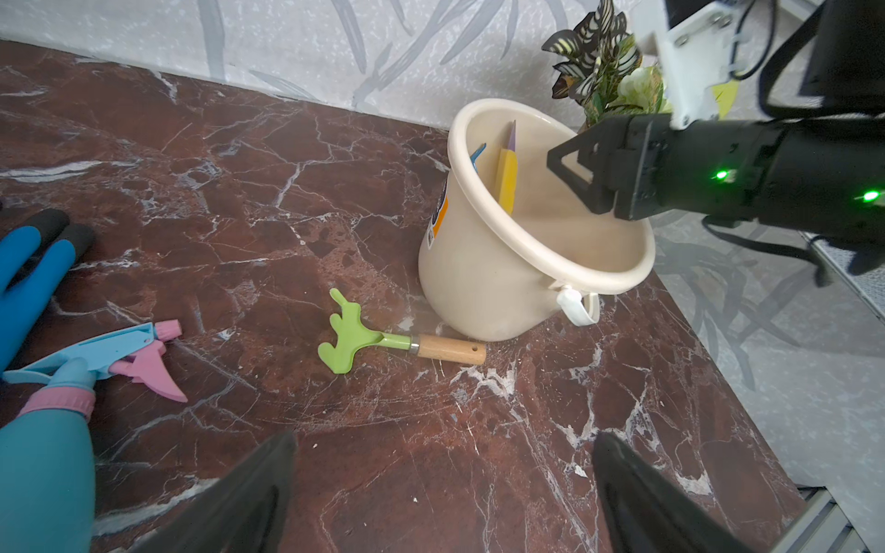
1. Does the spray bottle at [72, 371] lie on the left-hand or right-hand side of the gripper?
Left, judging by the image.
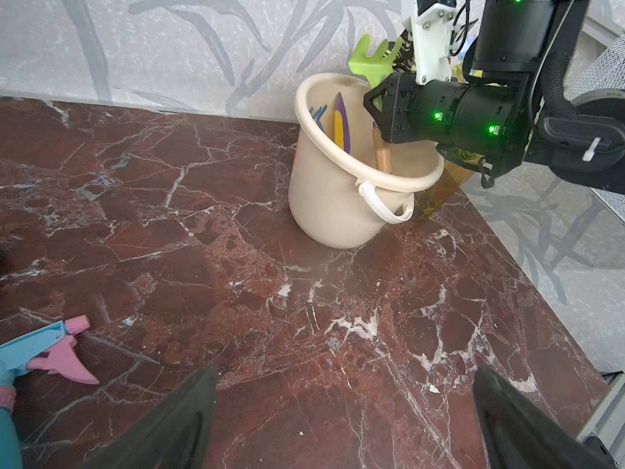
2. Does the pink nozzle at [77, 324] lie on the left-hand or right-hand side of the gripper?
Left, judging by the image.
